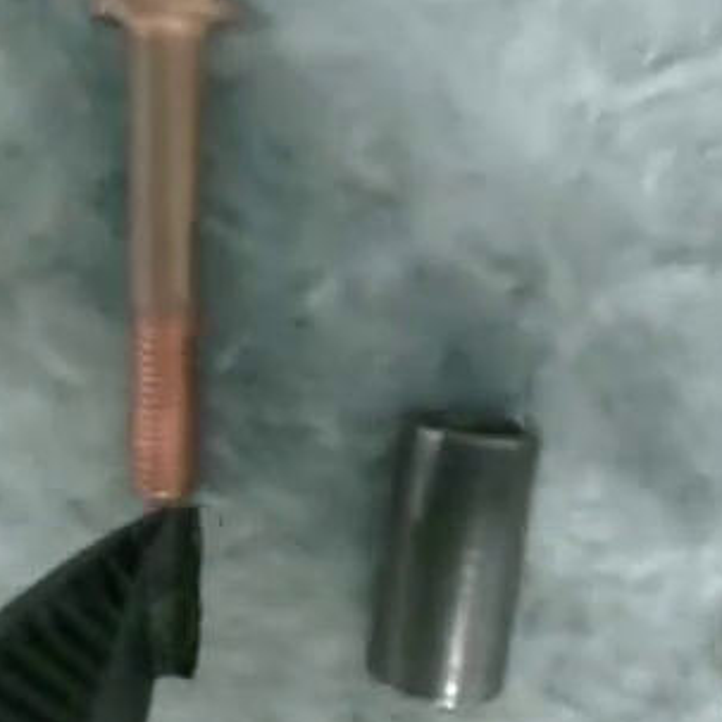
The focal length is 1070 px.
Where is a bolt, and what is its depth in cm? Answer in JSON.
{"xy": [158, 241], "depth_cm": 13.7}
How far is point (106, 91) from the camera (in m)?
0.143
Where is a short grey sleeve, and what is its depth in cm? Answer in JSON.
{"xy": [453, 558], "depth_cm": 12.7}
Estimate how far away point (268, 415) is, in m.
0.144
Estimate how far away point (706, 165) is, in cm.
12.8
